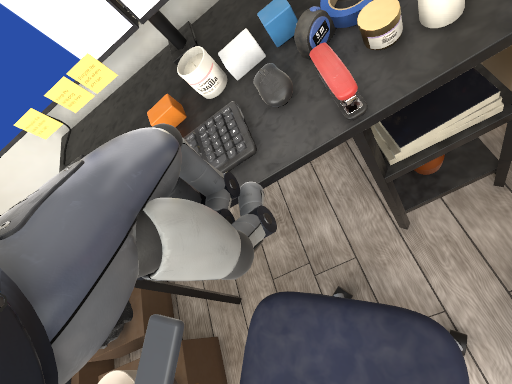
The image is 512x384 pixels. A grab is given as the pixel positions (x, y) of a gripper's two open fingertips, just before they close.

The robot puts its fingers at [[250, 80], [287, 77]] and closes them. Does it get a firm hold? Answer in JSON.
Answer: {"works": false, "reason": "finger_hits_object"}

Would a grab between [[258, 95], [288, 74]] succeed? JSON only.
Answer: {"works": true}

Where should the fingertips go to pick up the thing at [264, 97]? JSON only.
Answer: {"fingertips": [[259, 102], [292, 74]]}

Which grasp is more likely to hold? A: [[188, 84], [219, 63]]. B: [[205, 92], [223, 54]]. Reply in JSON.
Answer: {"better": "A", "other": "slips"}

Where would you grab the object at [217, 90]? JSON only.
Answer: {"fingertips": [[189, 89], [217, 57]]}

